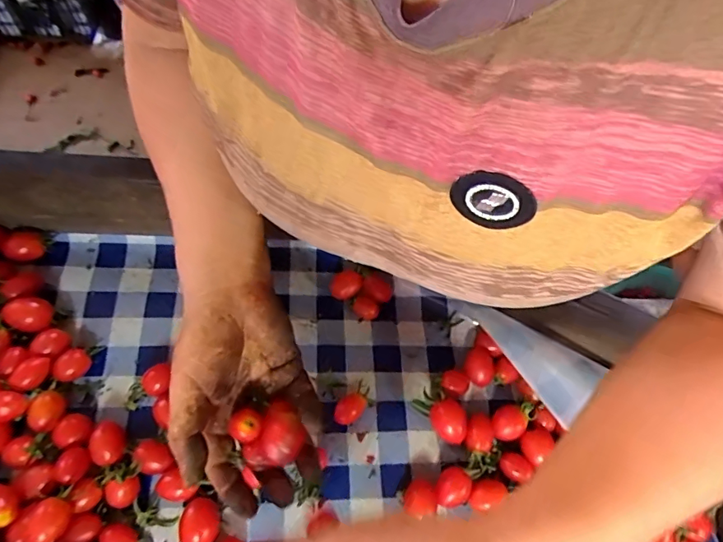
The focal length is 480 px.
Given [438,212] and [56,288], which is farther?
[56,288]

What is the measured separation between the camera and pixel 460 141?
0.207m

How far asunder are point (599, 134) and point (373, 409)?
282mm

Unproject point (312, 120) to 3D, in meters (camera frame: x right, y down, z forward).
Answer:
(-0.024, -0.072, 0.234)

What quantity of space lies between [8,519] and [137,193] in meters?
0.240

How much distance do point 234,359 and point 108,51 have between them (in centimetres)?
189.6

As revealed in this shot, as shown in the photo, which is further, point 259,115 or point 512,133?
point 259,115

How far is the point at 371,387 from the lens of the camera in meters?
0.404

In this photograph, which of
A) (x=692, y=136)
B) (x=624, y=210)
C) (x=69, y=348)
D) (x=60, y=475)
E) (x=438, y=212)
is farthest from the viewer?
(x=69, y=348)

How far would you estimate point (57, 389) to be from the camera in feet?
1.224

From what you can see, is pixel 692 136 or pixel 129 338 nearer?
pixel 692 136

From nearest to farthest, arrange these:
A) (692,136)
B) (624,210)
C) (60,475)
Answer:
(692,136) → (624,210) → (60,475)

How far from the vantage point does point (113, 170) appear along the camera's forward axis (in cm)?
37.6

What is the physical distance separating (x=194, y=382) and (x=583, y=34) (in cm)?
25.9

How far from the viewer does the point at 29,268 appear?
16.29 inches

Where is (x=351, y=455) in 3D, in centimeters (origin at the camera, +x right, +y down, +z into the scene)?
(-0.8, 14.5, 38.0)

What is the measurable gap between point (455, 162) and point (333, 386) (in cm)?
24.5

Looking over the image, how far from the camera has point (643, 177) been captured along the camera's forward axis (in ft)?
0.605

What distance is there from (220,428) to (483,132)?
0.804ft

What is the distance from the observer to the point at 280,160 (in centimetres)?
25.7

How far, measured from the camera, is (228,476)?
0.312 metres

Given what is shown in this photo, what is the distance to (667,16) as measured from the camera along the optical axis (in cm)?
15.2

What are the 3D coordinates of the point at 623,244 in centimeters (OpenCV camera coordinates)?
(11.5, -1.2, 21.1)
